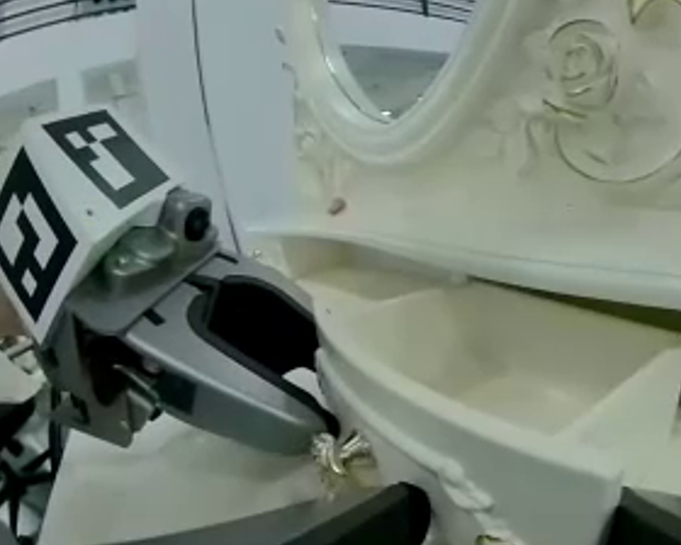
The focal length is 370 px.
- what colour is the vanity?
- Cream / off-white
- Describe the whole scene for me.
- A cream vanity with carved rose decoration and a mirror stands against a pale wall, with its curved, divided drawer pulled open. On the left, a grey gripper device carrying a block with black-and-white fiducial markers is up against the drawer front. Dark-tipped jaws of the camera's own gripper show along the bottom edge.
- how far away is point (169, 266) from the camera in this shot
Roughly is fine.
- Roughly 8 inches.
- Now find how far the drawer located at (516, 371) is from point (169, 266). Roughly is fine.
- Roughly 7 inches.
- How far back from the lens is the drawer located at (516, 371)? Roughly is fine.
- Roughly 6 inches.
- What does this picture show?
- A grey gripper with fiducial markers next to the open, empty-looking drawer of an ornate dressing table.
